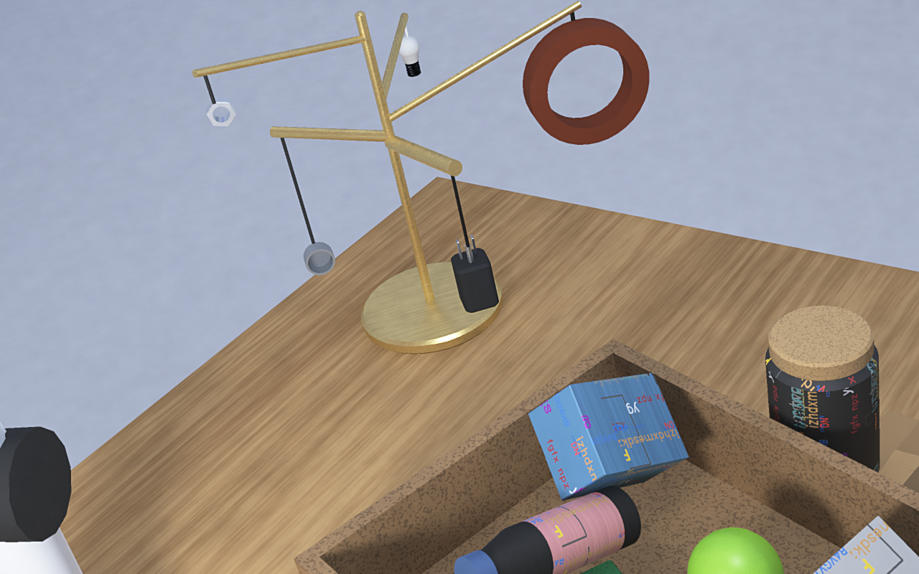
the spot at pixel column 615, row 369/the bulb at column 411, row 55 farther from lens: The bulb at column 411, row 55
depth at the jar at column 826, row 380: 836 millimetres
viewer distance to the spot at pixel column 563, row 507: 833 millimetres
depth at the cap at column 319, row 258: 1203 millimetres
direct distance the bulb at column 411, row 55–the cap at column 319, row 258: 216 millimetres
